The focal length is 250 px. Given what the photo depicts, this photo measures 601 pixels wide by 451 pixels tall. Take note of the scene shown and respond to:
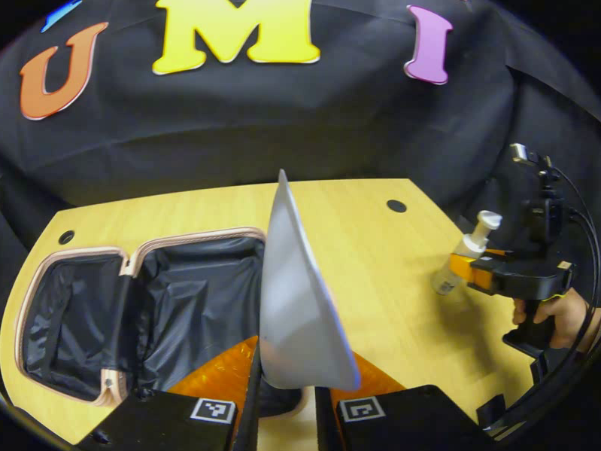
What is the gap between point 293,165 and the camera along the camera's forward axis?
0.57 m

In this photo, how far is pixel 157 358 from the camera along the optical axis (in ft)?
0.73

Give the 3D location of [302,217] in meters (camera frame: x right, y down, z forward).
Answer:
(0.005, -0.018, 0.505)

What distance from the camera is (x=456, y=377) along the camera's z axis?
0.758 feet

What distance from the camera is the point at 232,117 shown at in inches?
17.29

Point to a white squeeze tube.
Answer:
[295, 301]

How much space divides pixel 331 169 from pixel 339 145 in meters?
0.08

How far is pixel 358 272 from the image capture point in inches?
15.61

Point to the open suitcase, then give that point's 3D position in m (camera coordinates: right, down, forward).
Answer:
(141, 305), at (-0.219, 0.123, 0.260)

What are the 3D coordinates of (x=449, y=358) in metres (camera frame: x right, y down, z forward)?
(0.234, 0.228, 0.260)

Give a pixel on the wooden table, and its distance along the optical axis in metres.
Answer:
(382, 263), 0.416 metres

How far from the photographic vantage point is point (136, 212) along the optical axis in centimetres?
47.7

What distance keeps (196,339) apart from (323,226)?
338 mm

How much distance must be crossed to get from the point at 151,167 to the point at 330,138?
42.8 cm

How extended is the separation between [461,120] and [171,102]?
0.76 metres

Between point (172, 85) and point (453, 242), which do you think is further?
point (453, 242)

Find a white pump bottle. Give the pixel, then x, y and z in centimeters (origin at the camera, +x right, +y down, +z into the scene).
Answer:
(475, 241), at (26.8, 2.4, 29.5)

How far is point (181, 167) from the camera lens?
49.0 centimetres

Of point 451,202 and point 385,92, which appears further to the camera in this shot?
point 451,202

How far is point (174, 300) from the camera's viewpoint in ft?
1.00

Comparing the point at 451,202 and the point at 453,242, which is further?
the point at 451,202
